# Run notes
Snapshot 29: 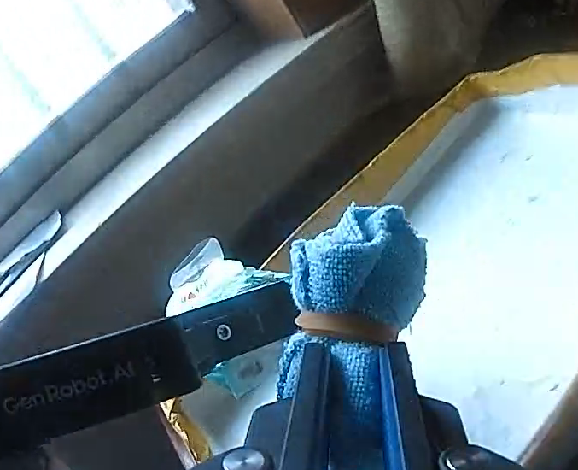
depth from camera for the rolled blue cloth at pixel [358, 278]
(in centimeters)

12.6 cm

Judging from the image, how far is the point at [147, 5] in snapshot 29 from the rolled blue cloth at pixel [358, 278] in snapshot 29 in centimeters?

43.2 cm

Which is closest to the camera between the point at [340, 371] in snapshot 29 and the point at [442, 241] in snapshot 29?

the point at [340, 371] in snapshot 29

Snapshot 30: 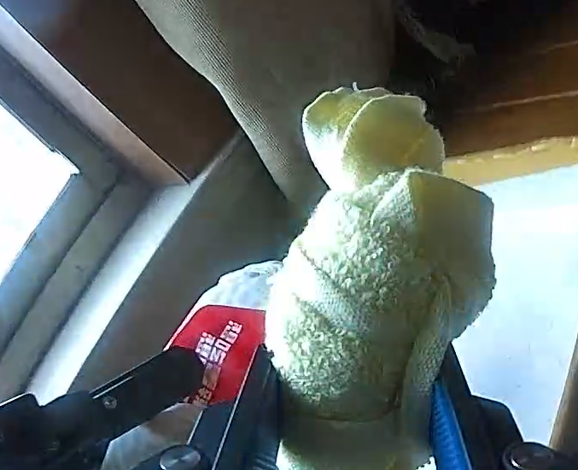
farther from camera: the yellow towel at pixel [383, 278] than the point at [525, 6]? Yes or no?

no

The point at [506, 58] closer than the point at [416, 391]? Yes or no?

no

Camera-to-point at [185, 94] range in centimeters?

38.6 cm

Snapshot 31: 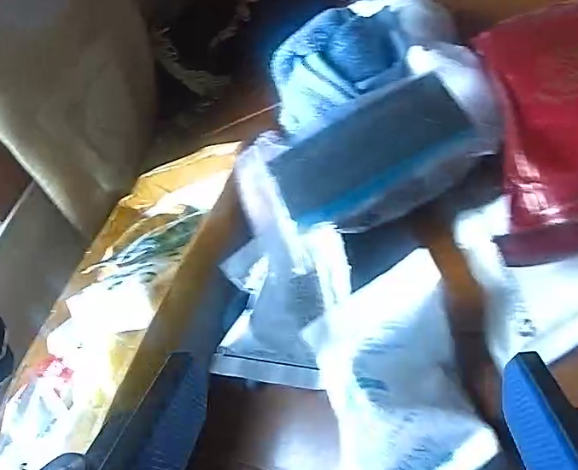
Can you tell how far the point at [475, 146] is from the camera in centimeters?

17.9 cm

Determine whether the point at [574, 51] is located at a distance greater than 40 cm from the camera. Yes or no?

no

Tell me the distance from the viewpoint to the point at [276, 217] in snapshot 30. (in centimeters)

42.5 cm

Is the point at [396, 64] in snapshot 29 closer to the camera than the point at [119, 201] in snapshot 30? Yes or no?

yes

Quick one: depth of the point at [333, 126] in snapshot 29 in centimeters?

44.5 cm

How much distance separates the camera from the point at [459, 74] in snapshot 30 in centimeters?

40.0 cm

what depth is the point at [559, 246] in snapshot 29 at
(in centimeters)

23.0 cm

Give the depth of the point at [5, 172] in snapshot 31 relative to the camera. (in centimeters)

45.1 cm

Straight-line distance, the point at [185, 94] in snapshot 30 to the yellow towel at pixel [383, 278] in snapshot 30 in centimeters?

31.8 cm

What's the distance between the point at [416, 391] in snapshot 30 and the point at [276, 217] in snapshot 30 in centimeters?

32.5 cm

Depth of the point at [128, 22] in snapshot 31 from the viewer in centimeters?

46.4 cm

